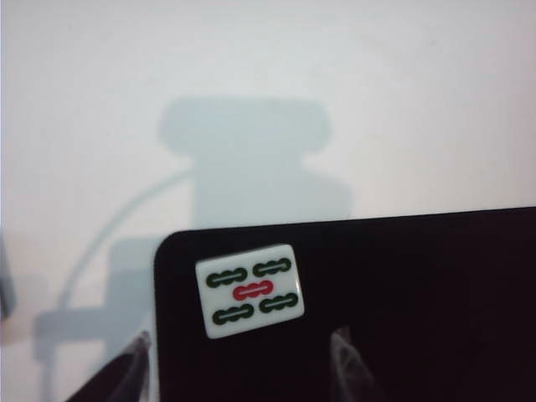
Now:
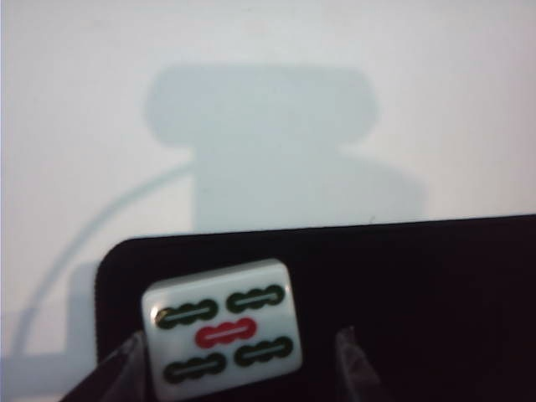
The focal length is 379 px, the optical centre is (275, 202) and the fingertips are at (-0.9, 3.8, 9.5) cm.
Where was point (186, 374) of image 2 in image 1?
[227, 318]
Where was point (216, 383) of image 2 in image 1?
[248, 324]
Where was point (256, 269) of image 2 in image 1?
[271, 248]
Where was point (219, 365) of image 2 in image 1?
[249, 312]
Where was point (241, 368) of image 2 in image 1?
[264, 313]
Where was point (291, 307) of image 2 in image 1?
[295, 273]
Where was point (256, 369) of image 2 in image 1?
[274, 315]
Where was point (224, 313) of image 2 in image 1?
[251, 276]
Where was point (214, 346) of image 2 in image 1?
[245, 299]
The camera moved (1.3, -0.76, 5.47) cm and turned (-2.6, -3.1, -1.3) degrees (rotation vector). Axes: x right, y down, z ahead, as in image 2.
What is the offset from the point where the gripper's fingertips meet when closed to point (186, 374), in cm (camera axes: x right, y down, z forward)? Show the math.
Match in image 1: (227, 318)
Lens distortion: small
Corrected for the turn = (227, 318) rotated by (2.6, 3.1, 1.3) degrees = (246, 298)
Shift in y = 298 − 374 = -76 px
Pixels from centre = 298 − 202 = 96 px
Depth = (focal length × move down − pixels from centre × move ahead) / shift = (379 × (-0.76) − 96 × 5.47) / (-76) = (-288.04 − 525.12) / (-76) = -813.16 / (-76) = 10.7 cm
Right of the camera = (x − centre x) × depth / focal length = (186 − 275) × 10.7 / 379 = -2.5 cm
Down from the camera = (y − centre y) × depth / focal length = (374 − 202) × 10.7 / 379 = 4.9 cm
From the fingertips = (right, down, depth) − fingertips = (-2.5, 4.9, 10.7) − (-0.9, 3.8, 9.5) = (-1.6, 1.1, 1.2) cm
If I closed now, would that point be between the fingertips? maybe
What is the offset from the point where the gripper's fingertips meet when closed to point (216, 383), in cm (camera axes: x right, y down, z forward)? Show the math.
Match in image 1: (248, 324)
Lens distortion: small
Corrected for the turn = (248, 324) rotated by (2.6, 3.1, 1.3) degrees = (266, 305)
Shift in y = 305 − 383 = -78 px
Pixels from centre = 305 − 202 = 103 px
Depth = (focal length × move down − pixels from centre × move ahead) / shift = (379 × (-0.76) − 103 × 5.47) / (-78) = (-288.04 − 563.41) / (-78) = -851.45 / (-78) = 10.9 cm
Right of the camera = (x − centre x) × depth / focal length = (216 − 275) × 10.9 / 379 = -1.7 cm
Down from the camera = (y − centre y) × depth / focal length = (383 − 202) × 10.9 / 379 = 5.2 cm
From the fingertips = (right, down, depth) − fingertips = (-1.7, 5.2, 10.9) − (-0.9, 3.8, 9.5) = (-0.8, 1.4, 1.4) cm
If I closed now, would that point be between the fingertips? no
